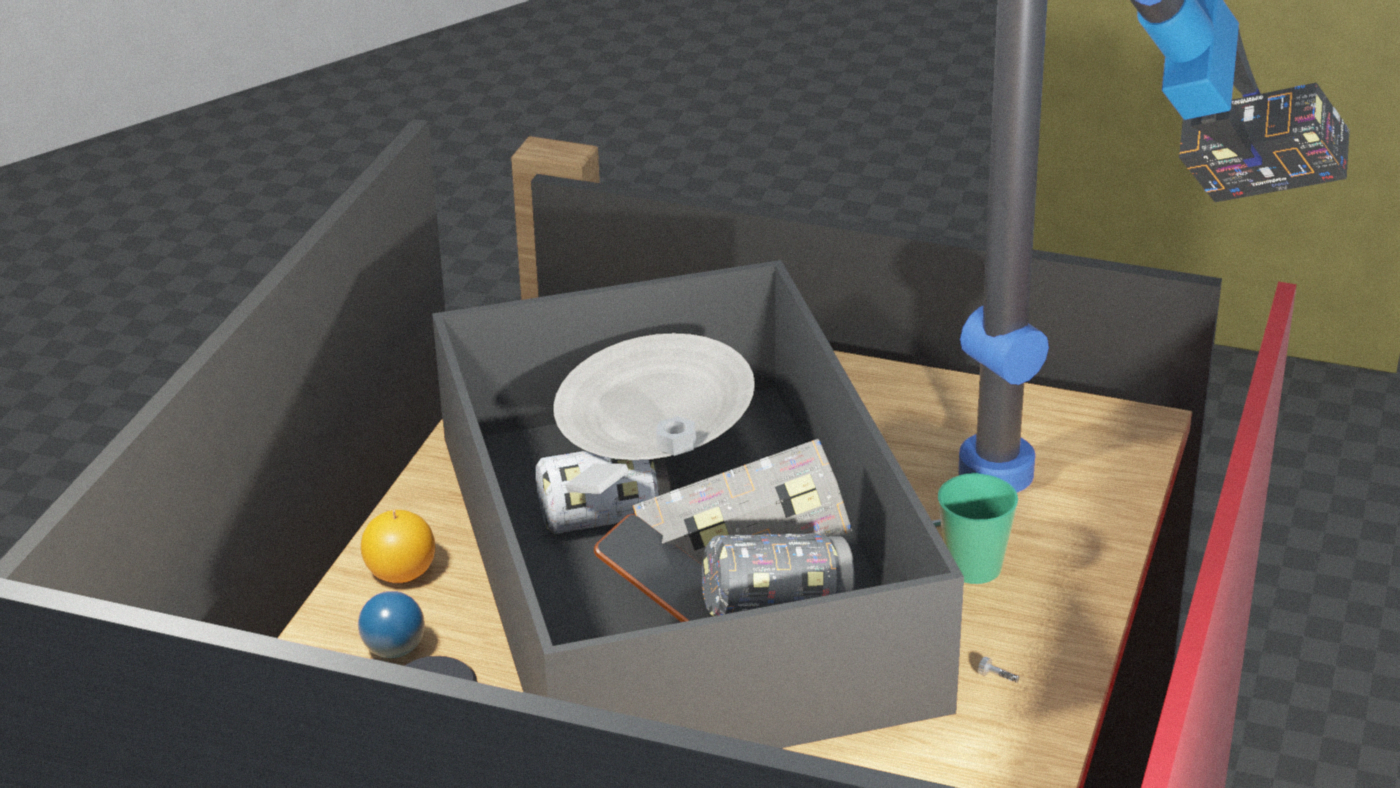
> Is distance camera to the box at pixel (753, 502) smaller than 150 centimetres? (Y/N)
N
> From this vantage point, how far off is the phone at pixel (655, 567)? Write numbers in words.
Two hundred thirty-five centimetres
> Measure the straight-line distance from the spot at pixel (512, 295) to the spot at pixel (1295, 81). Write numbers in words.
One hundred forty-six centimetres
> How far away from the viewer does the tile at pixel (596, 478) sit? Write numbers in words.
Two hundred forty-nine centimetres
